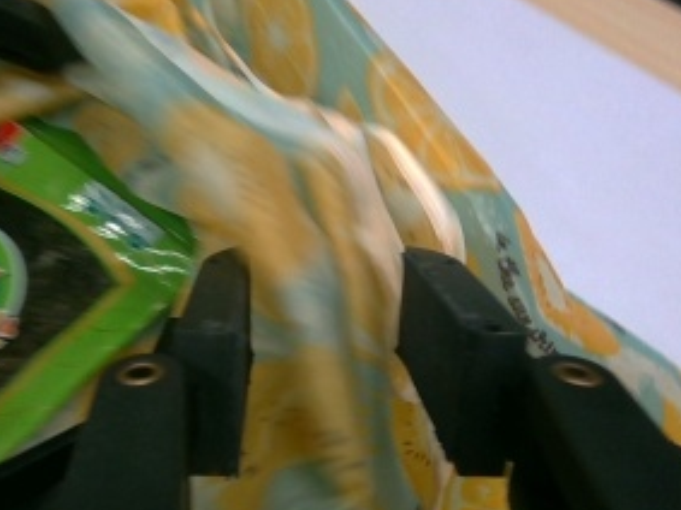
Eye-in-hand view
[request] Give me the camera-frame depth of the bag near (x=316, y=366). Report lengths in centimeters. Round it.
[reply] 9 centimeters
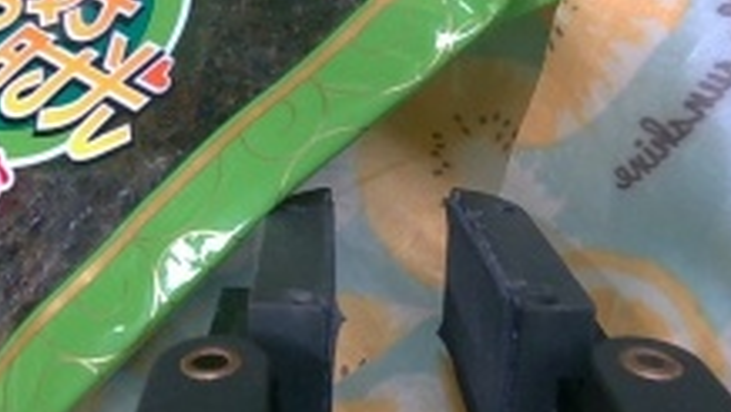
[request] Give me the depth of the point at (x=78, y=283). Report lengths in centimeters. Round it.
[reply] 9 centimeters
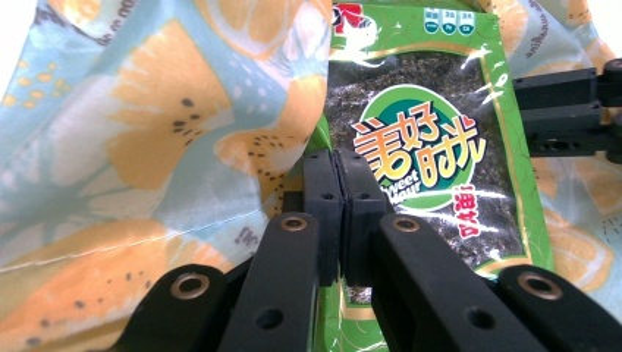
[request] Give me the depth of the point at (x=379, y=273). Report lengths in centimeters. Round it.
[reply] 8 centimeters
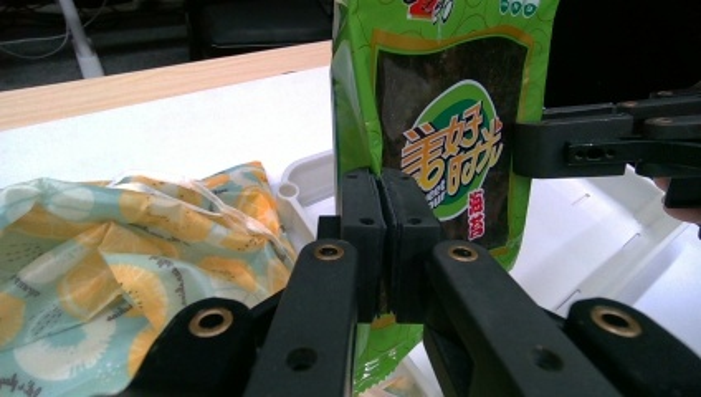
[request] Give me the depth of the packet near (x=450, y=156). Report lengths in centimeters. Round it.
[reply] 13 centimeters
